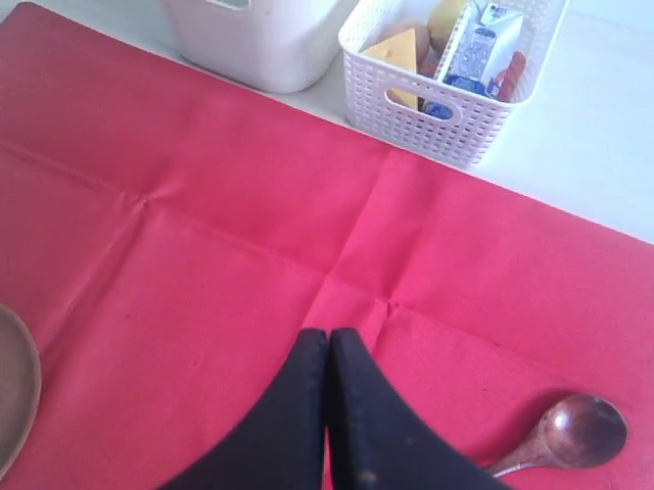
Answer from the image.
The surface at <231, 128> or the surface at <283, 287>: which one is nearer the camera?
the surface at <283, 287>

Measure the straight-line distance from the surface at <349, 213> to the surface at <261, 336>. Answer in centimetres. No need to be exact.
12 cm

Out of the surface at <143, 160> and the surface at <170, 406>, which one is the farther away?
the surface at <143, 160>

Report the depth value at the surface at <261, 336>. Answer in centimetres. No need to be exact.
35 cm

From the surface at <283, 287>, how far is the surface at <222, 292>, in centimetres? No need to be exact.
4 cm

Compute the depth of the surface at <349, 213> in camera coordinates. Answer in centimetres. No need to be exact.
40 cm

